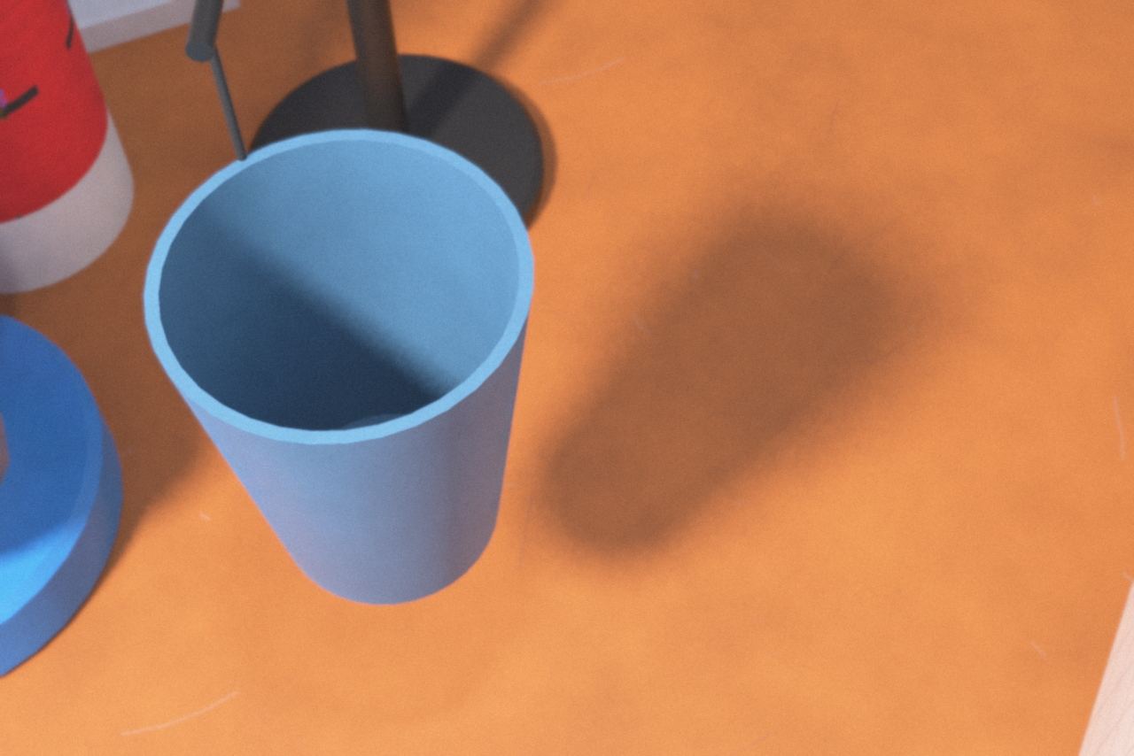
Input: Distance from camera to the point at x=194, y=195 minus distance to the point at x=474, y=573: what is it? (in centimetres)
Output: Looks like -19.7 centimeters.
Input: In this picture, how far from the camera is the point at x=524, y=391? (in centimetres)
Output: Around 59.2 centimeters.
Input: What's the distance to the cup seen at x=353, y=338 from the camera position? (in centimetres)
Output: 41.4 centimeters.
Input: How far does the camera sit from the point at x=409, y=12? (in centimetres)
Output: It's about 69.8 centimeters away.
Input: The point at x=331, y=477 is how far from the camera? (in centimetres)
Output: 33.7 centimeters from the camera.
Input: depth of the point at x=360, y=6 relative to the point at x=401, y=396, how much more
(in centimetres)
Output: Close to 12.6 centimeters.
